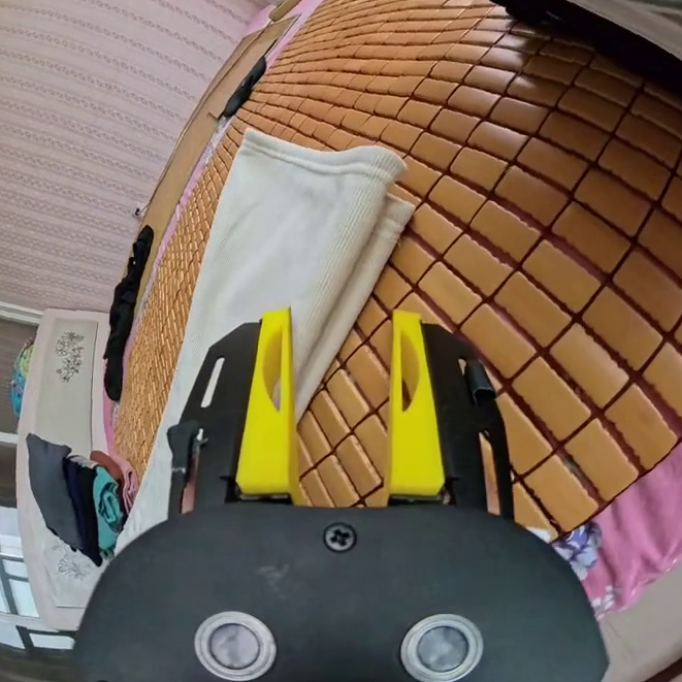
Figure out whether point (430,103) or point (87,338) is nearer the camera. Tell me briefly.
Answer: Closer: point (430,103)
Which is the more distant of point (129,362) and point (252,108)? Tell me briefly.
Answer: It's point (129,362).
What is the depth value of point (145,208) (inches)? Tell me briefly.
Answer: Approximately 55.6 in.
